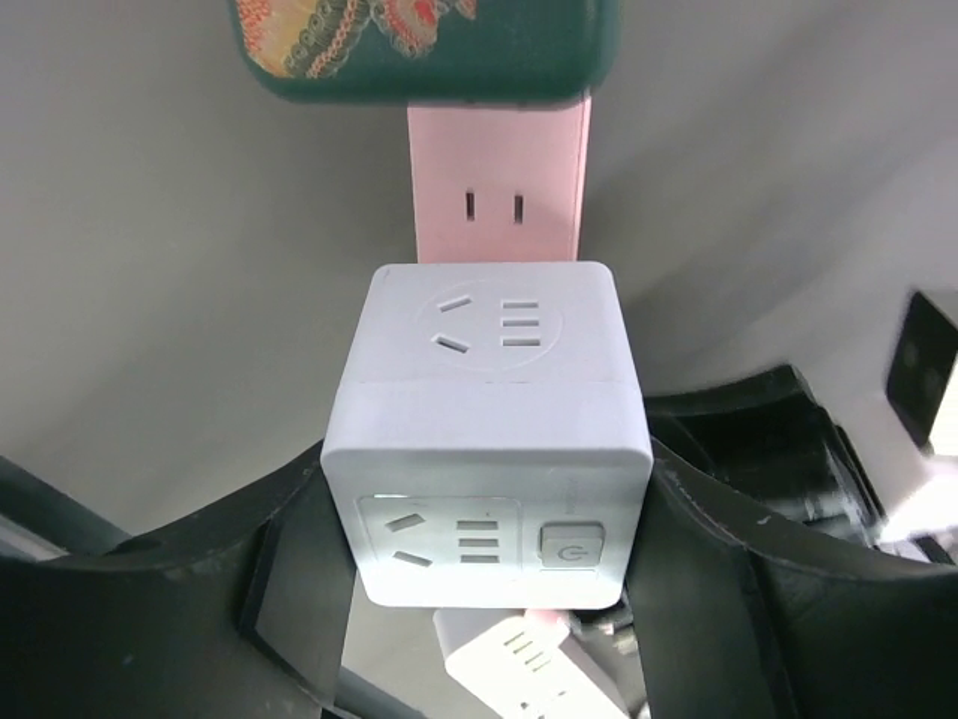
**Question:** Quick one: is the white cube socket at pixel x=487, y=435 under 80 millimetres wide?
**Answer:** yes

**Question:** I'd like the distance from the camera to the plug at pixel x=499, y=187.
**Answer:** 166 millimetres

